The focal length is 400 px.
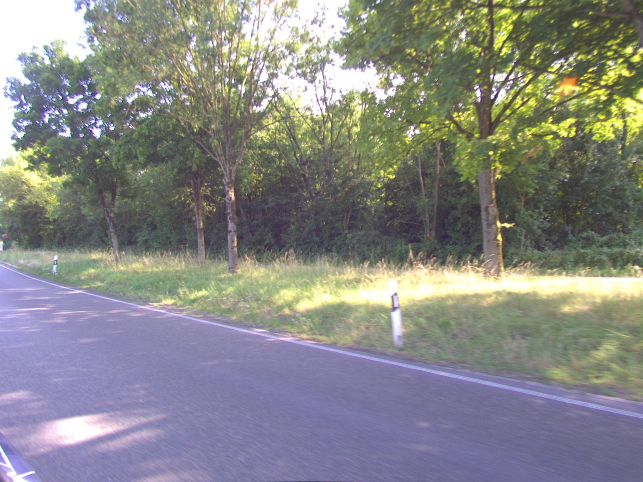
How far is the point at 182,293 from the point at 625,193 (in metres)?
22.1

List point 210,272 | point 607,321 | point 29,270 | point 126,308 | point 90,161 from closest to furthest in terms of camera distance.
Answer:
point 607,321
point 126,308
point 210,272
point 90,161
point 29,270

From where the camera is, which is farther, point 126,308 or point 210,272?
point 210,272

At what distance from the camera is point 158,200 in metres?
38.4

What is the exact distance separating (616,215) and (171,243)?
3277 centimetres

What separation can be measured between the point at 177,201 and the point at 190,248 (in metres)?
3.77

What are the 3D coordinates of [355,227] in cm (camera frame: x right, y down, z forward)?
(214, -83, 2569)

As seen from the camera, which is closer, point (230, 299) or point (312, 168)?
point (230, 299)

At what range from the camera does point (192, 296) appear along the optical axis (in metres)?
11.4

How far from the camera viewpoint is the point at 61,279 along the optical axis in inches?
721

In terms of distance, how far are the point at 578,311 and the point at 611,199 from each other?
22.0 m

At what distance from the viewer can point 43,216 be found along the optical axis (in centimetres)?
5869

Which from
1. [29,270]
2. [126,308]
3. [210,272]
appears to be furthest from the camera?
[29,270]

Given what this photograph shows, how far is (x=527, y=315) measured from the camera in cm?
721

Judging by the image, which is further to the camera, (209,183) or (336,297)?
(209,183)

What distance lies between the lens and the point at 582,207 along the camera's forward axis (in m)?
23.2

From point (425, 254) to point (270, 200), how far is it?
1181cm

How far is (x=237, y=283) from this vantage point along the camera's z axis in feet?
43.2

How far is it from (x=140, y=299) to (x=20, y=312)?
345 centimetres

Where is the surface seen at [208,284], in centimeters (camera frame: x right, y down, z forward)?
(-363, 137, 1284)

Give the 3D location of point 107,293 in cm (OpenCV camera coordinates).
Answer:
(-746, 177, 1382)

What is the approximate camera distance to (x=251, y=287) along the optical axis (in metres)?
11.6

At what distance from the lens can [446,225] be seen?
23163 millimetres
